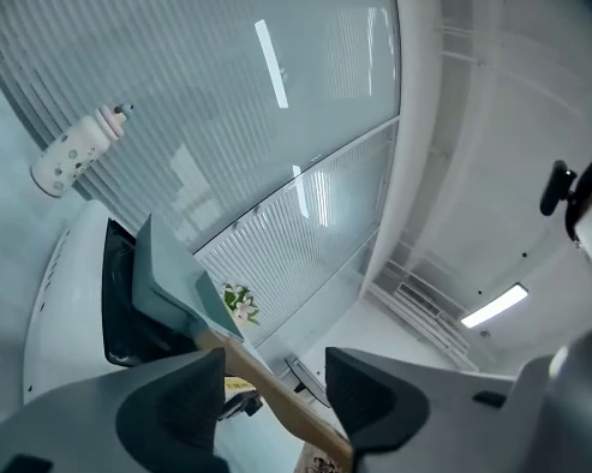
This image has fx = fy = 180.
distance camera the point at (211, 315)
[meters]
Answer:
0.251 meters.
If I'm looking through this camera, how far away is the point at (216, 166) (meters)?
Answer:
Roughly 0.497 meters.
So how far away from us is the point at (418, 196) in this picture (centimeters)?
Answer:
I'd say 252.3 centimeters.
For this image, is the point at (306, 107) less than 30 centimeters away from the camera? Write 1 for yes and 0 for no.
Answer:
0
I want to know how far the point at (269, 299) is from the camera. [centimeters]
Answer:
Somewhere near 107.6 centimeters.
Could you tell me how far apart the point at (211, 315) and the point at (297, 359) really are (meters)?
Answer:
roughly 3.378 meters
